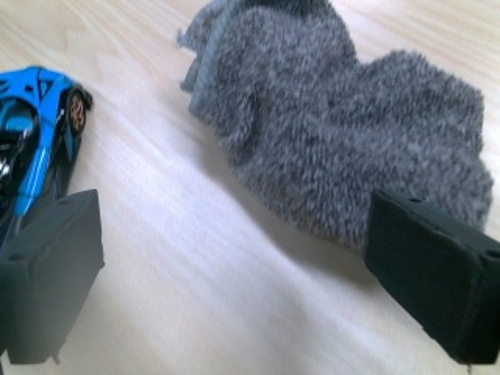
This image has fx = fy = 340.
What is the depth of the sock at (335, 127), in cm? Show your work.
Physical span ≈ 15.6 cm
Endpoints: (177, 34), (487, 216)
Span in pixels = √((487 − 177)² + (216 − 34)²) = 359 px
Depth = focal length × physical span / span in pixels = 340 × 15.6 / 359 = 14.8 cm
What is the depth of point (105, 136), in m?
0.189
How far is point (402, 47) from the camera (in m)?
0.215
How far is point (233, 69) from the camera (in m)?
0.153
